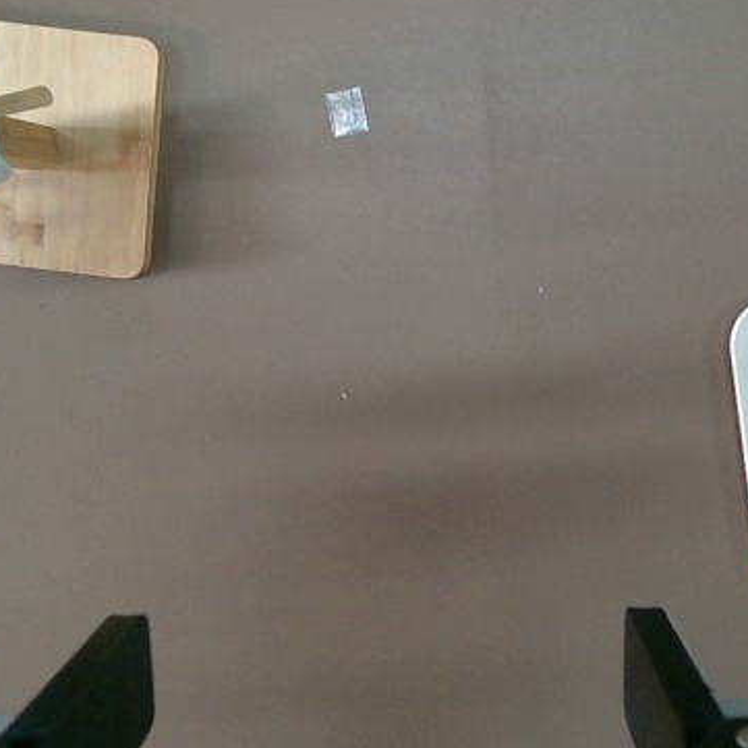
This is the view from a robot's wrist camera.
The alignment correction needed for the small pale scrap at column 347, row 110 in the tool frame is 0.054 m to the left and 0.172 m up.
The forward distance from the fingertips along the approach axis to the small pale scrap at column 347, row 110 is 0.383 m.
